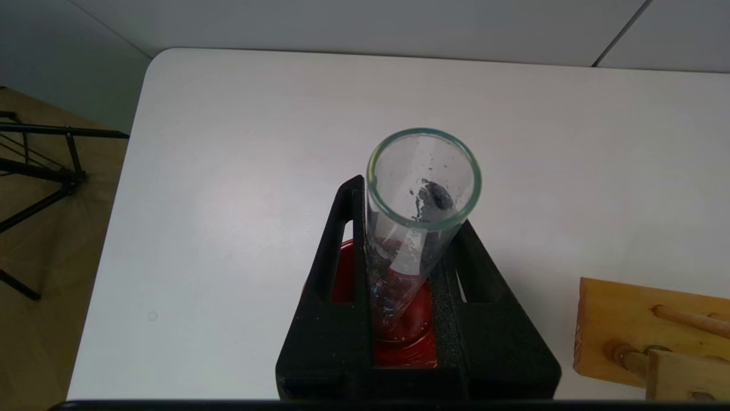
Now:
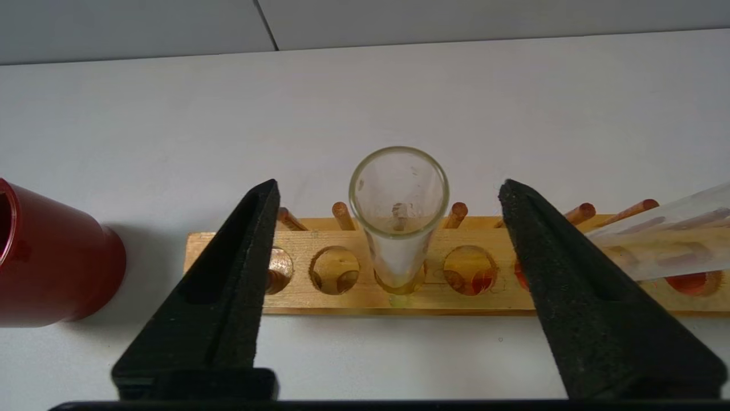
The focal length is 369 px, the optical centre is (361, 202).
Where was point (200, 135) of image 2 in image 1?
[501, 161]
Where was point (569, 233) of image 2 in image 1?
on the gripper
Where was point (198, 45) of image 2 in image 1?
[502, 53]
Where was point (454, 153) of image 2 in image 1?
out of view
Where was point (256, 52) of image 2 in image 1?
[564, 65]
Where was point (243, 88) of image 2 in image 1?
[550, 110]
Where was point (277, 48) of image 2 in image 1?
[595, 65]
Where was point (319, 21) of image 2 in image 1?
[687, 46]
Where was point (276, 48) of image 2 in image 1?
[594, 64]
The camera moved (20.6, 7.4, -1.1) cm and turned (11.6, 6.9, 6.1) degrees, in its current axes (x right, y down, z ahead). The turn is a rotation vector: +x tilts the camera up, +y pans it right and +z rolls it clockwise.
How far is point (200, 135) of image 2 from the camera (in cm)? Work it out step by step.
In image 1: (501, 161)
Lens distortion: small
With the camera's turn undone = (501, 161) rotated by (-11.6, -6.9, -6.1) degrees = (451, 224)
Shift in x = 451 - 200 = 251 px
Pixels from centre = 451 - 361 = 90 px
Depth = (focal length * move right - pixels from centre * move ahead) / shift = (369 * 20.6 - 90 * (-1.1)) / 251 = (7601.4 - (-99)) / 251 = 7700.4 / 251 = 30.7 cm
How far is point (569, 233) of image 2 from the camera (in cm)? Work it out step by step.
In image 1: it moves with the camera, so can't triangulate
Depth by eye ~ 9.1 cm
